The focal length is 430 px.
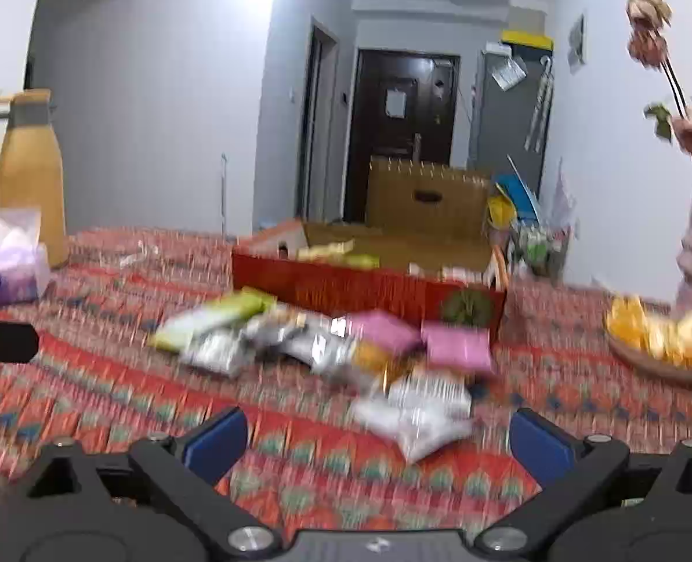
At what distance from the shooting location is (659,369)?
1.191 ft

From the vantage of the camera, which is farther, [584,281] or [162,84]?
[162,84]

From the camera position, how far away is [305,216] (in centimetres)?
412.2

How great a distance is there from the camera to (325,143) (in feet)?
13.816

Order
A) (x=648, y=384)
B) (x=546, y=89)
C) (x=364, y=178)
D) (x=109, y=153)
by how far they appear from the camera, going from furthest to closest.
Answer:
1. (x=364, y=178)
2. (x=109, y=153)
3. (x=546, y=89)
4. (x=648, y=384)

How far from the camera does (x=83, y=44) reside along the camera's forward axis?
2931mm

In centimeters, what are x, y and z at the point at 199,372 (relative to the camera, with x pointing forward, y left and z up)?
(35.9, 13.0, -7.8)

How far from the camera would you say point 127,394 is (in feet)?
1.028

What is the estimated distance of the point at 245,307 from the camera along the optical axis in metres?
0.459

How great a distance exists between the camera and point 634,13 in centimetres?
43.9

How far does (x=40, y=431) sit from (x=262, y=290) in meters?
0.303

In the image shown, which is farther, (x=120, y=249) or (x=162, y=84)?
(x=162, y=84)

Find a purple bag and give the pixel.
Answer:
(11, 263)

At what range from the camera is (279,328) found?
388mm

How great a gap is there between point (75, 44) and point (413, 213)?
377.2 cm

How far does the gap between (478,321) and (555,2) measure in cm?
322.7

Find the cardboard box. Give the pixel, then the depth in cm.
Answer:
(368,287), 46.5 cm

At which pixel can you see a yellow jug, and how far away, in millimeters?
(28, 170), 532 millimeters

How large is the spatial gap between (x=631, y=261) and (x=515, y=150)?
1.911 metres

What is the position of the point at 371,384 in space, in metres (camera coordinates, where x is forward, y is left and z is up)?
(0.340, -0.020, -0.083)
